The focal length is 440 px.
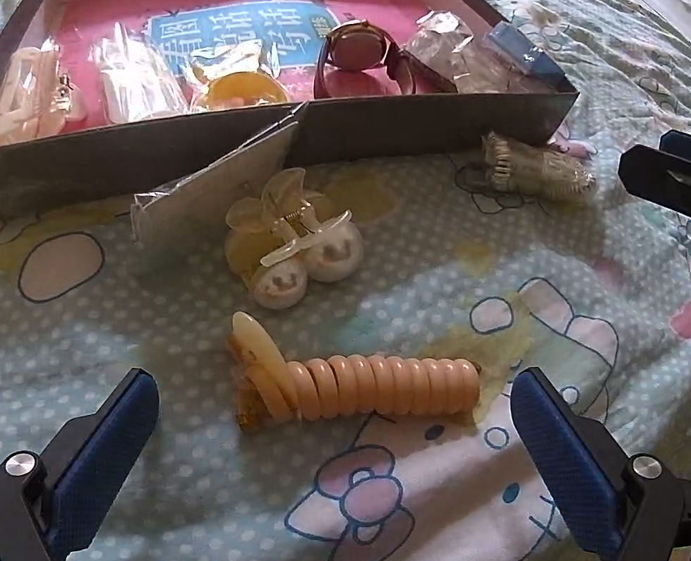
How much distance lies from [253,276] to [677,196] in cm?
14.9

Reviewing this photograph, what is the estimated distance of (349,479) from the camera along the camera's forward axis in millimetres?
116

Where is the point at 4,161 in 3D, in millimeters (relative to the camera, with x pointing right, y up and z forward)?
(-123, 41, 117)

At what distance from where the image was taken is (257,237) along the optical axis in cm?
13.8

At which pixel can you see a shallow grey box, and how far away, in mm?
(135, 152), 139 mm

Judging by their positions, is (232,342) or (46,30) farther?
(46,30)

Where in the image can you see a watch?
[357, 49]

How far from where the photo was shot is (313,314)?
0.144 meters

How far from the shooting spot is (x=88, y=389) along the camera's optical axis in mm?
111

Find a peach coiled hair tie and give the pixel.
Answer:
(368, 387)

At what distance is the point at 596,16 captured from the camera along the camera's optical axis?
40.3cm

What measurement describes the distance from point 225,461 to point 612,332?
154 millimetres

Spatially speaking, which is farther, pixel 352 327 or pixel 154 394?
pixel 352 327

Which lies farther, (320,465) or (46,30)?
(46,30)

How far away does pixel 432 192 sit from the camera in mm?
189

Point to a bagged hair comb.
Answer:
(536,166)

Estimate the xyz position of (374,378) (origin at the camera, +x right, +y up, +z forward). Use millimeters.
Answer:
(8, -28, 121)

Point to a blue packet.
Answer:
[527, 49]

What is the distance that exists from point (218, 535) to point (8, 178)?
5.63 inches

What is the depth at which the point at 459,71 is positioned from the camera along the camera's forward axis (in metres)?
0.206

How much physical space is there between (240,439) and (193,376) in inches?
0.95

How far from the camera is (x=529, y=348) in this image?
0.489ft
